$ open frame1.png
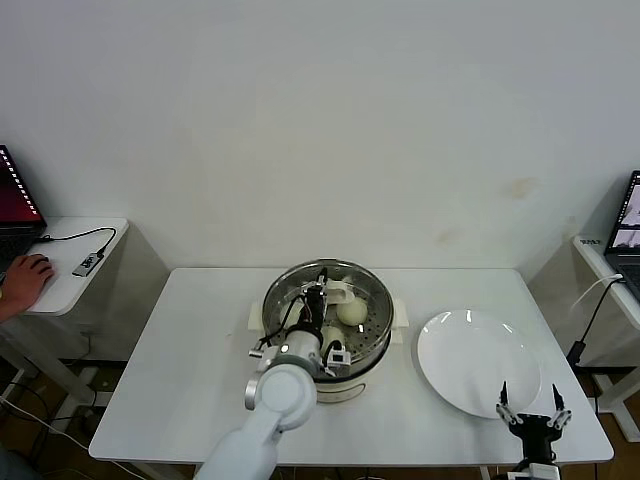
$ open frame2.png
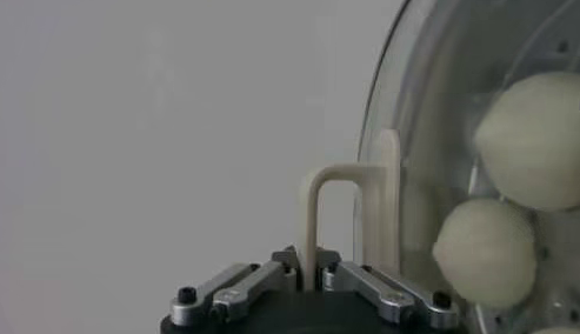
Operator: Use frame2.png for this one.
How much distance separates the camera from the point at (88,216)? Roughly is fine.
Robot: ~19 in.
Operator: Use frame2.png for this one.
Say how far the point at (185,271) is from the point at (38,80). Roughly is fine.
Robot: ~12 in.
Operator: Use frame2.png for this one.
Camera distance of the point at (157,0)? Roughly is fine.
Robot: ~20 in.
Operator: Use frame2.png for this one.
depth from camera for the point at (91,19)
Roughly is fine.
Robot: ~19 in.
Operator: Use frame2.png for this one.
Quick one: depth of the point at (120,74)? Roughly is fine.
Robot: ~19 in.
